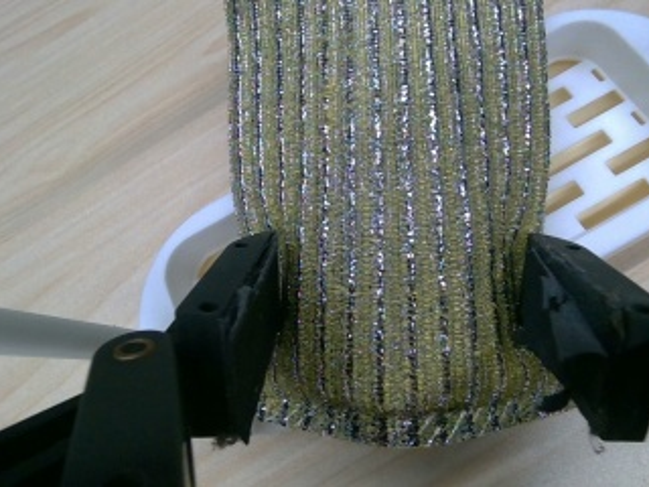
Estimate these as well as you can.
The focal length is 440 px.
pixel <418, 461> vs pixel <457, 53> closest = pixel <457, 53>
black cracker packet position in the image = Can't see any black cracker packet
